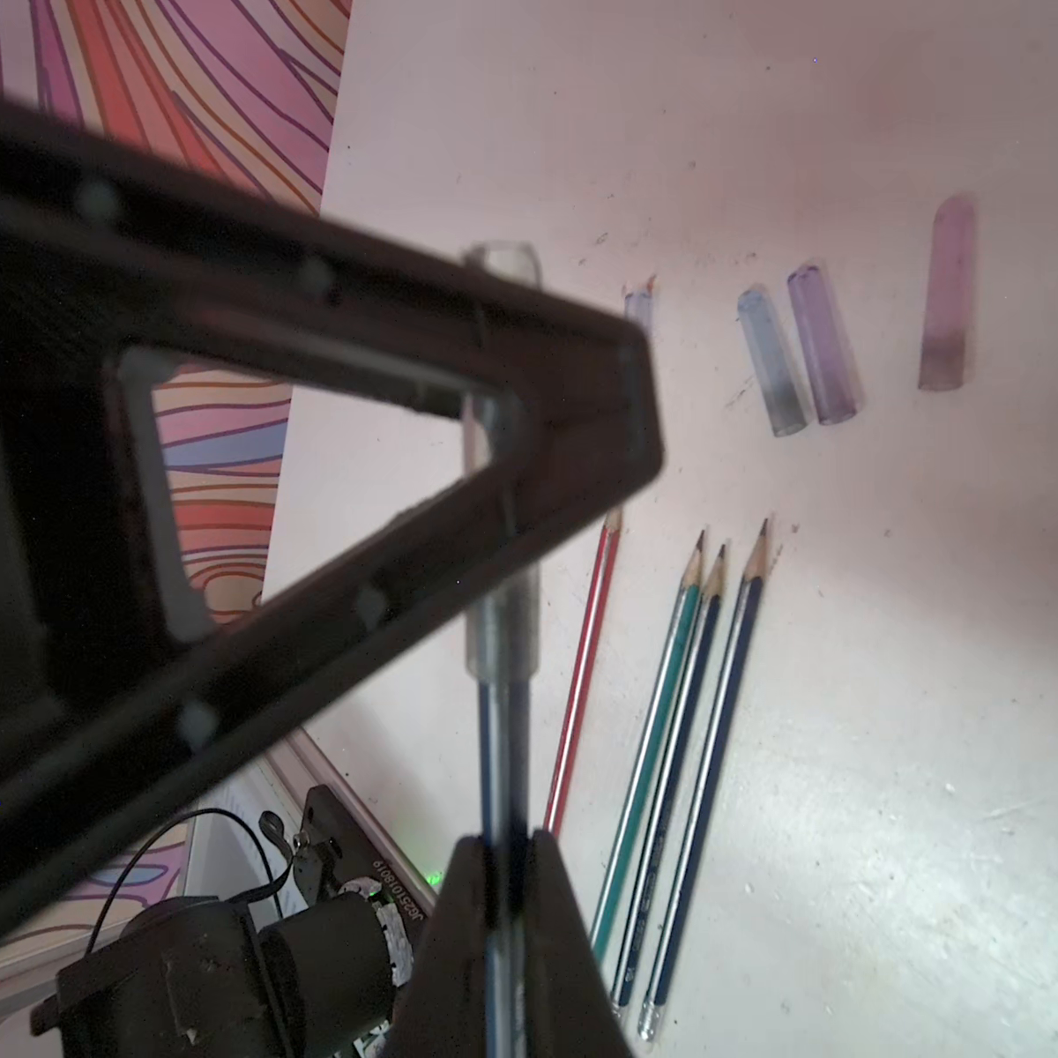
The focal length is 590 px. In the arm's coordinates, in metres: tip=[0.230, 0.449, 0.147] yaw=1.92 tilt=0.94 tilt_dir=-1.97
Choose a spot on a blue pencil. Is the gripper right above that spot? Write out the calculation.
Blue pencil: at (506, 750)
Going straight down, the gripper lands at: (813, 740)
Gap right in the picture ≈ 0.009 m, ignoring height (the point only appears left of the landing spot because of the viewpoint)
Gap up in the picture ≈ 0.020 m
Picture right, in the arm's axes = (cos(yaw), sin(yaw)) = (cos(1.92), sin(1.92)) = (-0.342, 0.940)
Picture up, in the arm's axes = (-sin(yaw), cos(yaw)) = (-0.940, -0.342)
Move = gap right · picture right + gap up · picture up = 0.009 · (-0.342, 0.940) + 0.020 · (-0.940, -0.342) = (-0.022, 0.002) m
New position = tip + move = (0.230, 0.449) + (-0.022, 0.002) = (0.208, 0.451) m
Distance to move = √((-0.022)² + 0.002²) = 0.022 m
Lined up (within 0.02 m)? 0.022 ≥ 0.02, so no
